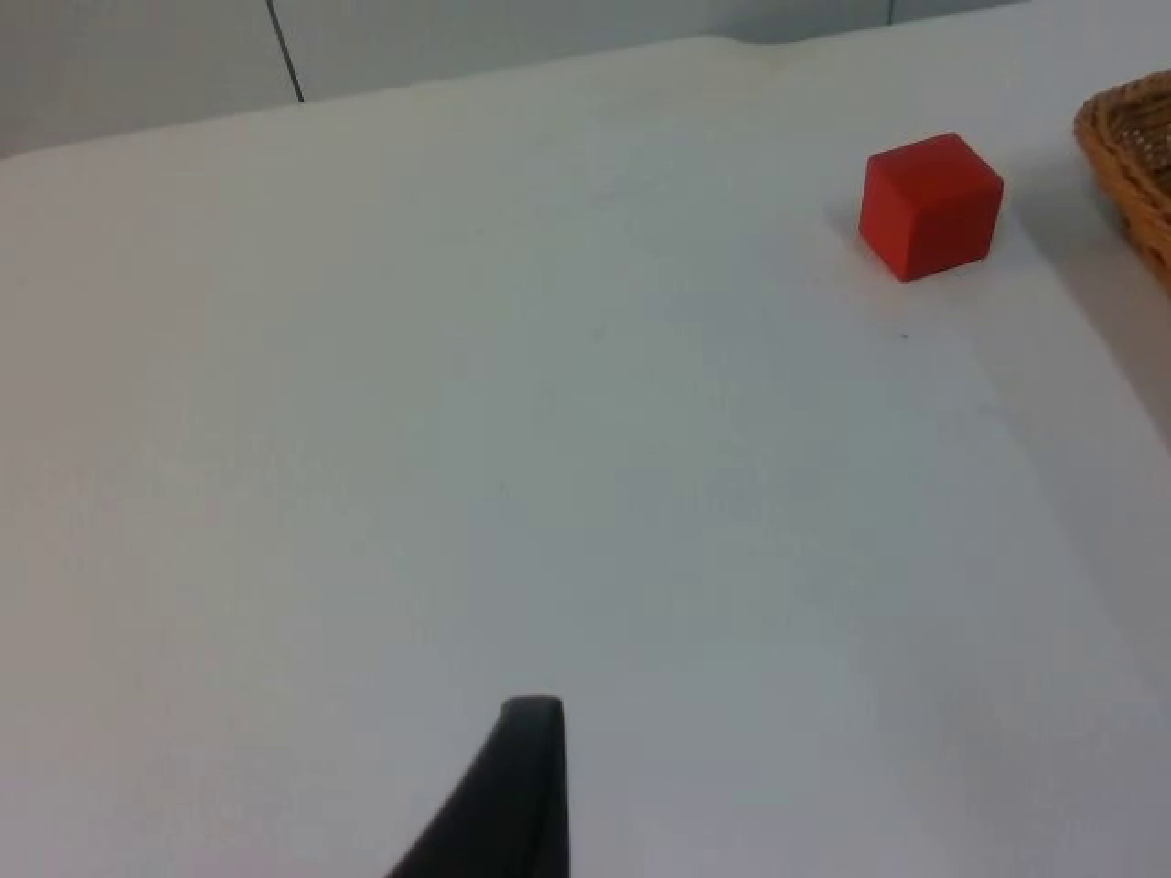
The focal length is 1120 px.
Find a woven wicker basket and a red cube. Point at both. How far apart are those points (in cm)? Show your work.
Woven wicker basket: pixel (1124, 123), depth ≈ 56.5 cm
Red cube: pixel (934, 196), depth ≈ 54.6 cm
Gap in the image plane ≈ 10.8 cm
Depth gap = 56.5 − 54.6 = 1.9 cm
Distance = √(gap in the image plane² + depth gap²) = √(10.8² + 1.9²) = 11.0 cm
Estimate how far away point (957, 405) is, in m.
0.521
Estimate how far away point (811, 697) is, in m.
0.430
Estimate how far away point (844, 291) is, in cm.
57.6
